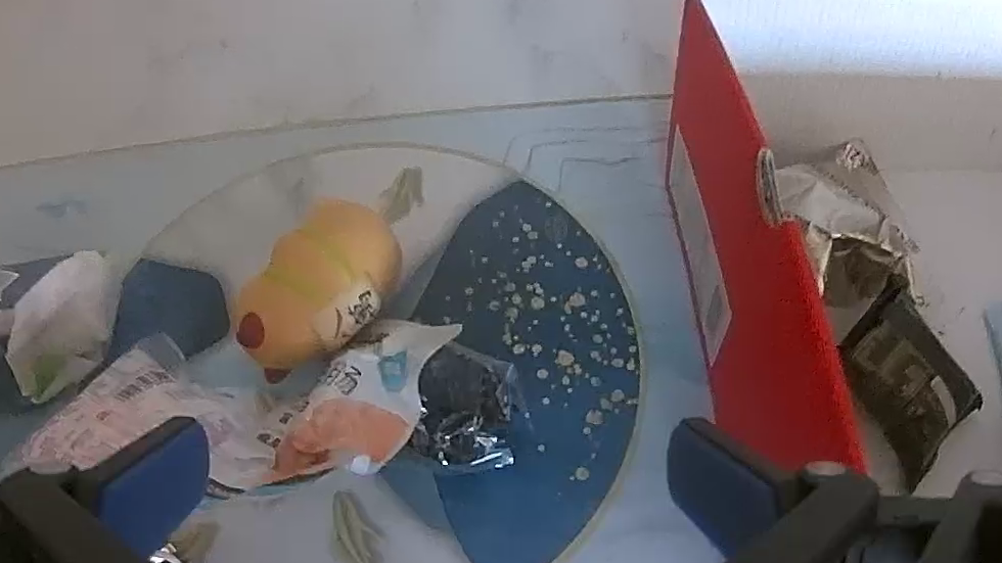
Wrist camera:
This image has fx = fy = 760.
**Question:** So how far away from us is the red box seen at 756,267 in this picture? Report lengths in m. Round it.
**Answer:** 0.22 meters.

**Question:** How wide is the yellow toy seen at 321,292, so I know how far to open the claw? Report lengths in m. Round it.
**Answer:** 0.05 meters.

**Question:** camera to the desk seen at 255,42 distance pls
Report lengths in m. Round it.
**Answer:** 0.46 meters.

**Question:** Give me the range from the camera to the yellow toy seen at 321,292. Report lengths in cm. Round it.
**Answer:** 28 centimeters.

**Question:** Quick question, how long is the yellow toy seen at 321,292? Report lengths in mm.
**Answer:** 74 millimeters.

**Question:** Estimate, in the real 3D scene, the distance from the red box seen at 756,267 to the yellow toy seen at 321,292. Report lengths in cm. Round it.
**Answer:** 15 centimeters.

